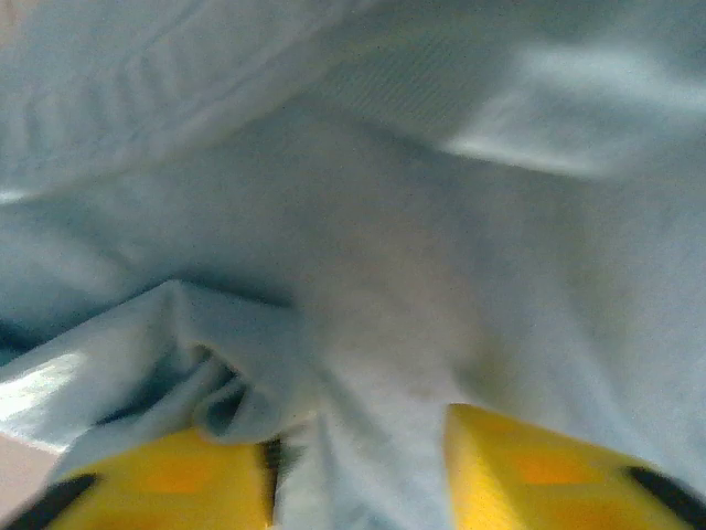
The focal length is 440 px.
From where the camera sits, does point [72, 49] lie nearer than point [43, 442]? Return JSON.

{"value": true}

Is point [547, 128] nearer the camera than point [324, 504], or is it the reverse? Return JSON.

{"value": "point [547, 128]"}

Say the depth of point [64, 334]. In mm, please. Return JSON.

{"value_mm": 85}

